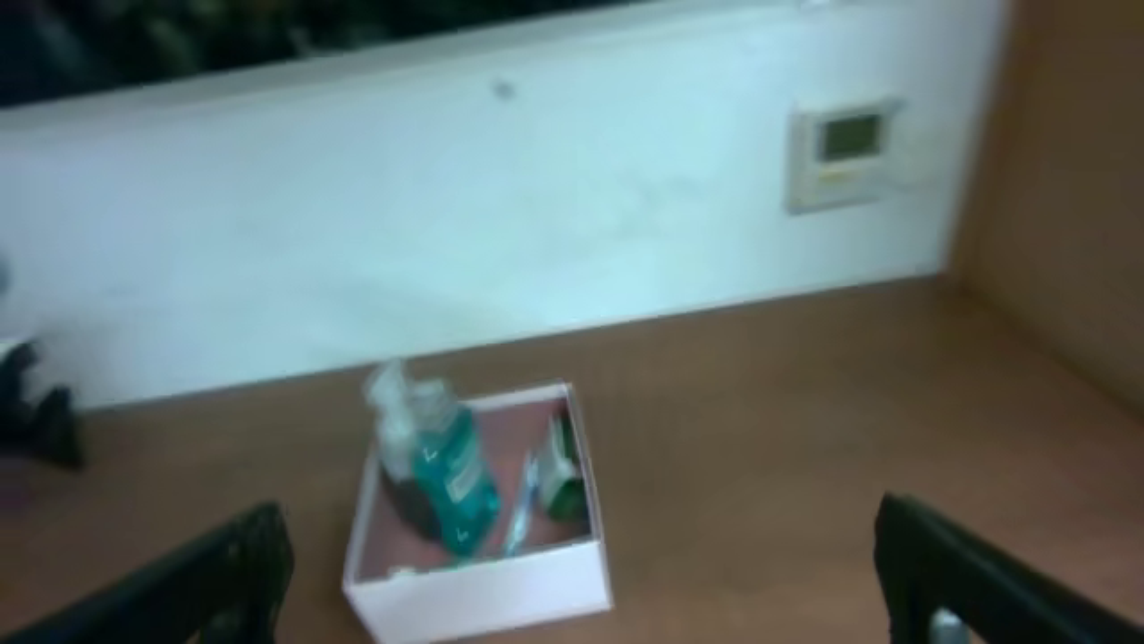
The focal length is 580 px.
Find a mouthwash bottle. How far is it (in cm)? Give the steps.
Location: (438, 485)
Endpoints: (384, 472), (480, 443)
Size in the image = √((480 - 384)² + (472 - 443)²) = 100 px
True size ≈ 8.7 cm
Depth = focal length · true size / size in the image = 580 · 8.7 / 100 = 50.5 cm
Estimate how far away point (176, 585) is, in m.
0.070
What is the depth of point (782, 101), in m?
0.686
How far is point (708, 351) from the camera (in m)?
0.747
